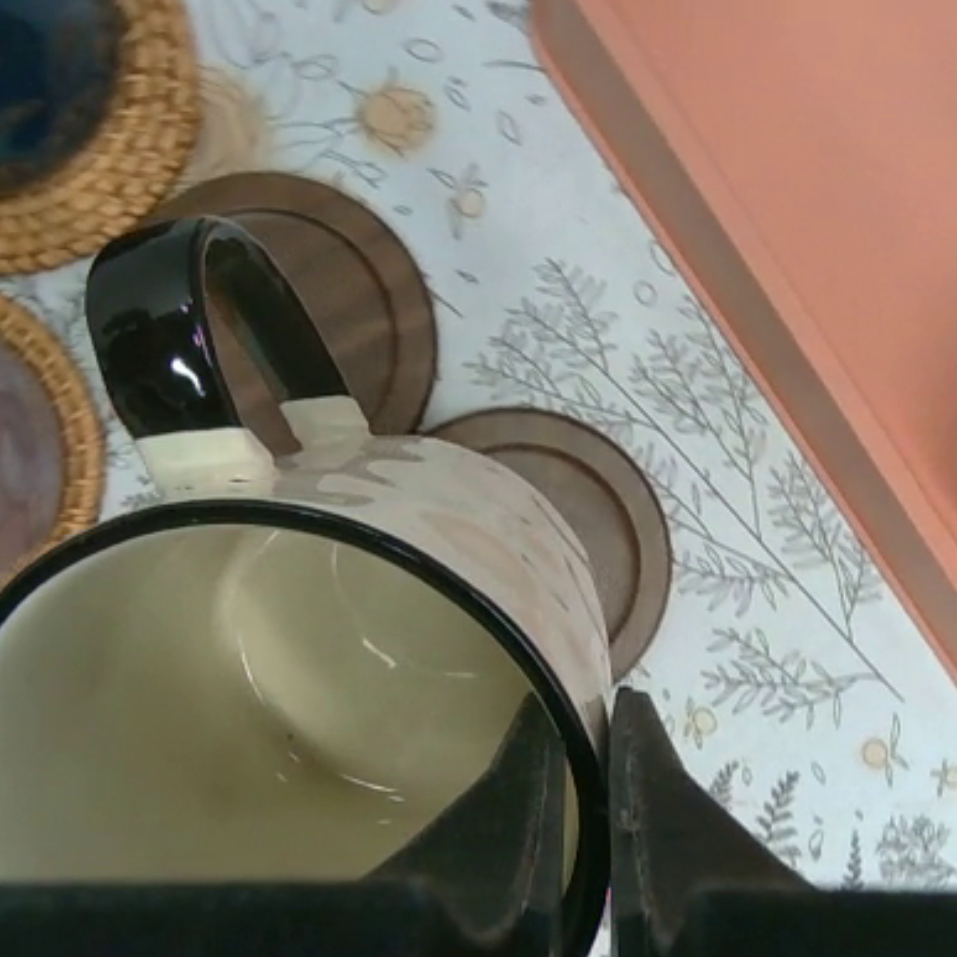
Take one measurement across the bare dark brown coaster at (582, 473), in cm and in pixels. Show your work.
True span ≈ 7.4 cm
Edge pixels: (505, 411), (660, 616)
Apparent span = sqrt((660 - 505)^2 + (616 - 411)^2) = 257 px
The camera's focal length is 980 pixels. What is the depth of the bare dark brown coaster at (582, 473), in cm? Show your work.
Distance = focal length * true span / apparent span = 980 * 7.4 / 257 = 28.2 cm
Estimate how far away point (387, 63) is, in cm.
26.6
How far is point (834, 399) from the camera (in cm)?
25.4
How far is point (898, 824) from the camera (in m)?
0.31
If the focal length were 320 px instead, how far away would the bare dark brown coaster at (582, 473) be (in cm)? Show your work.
Distance = focal length * true span / apparent span = 320 * 7.4 / 257 = 9.2 cm
